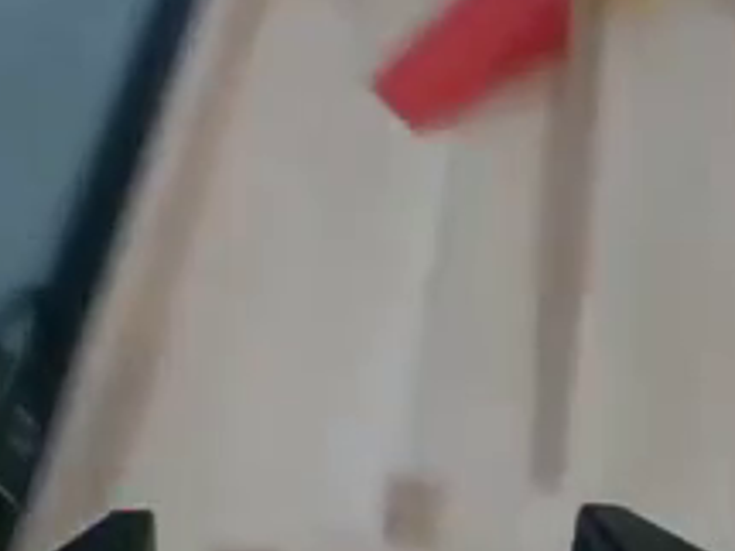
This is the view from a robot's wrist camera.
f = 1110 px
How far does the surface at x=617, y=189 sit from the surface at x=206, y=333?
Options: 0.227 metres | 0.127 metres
0.127 metres

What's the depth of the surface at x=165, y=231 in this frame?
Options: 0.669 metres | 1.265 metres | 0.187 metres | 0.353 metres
0.353 metres

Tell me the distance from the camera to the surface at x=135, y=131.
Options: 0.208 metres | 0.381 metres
0.381 metres

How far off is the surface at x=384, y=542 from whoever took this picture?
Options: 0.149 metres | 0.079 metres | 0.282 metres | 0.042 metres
0.282 metres

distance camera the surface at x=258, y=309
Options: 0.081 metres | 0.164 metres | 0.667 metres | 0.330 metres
0.330 metres

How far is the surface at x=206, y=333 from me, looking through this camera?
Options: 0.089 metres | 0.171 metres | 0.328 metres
0.328 metres

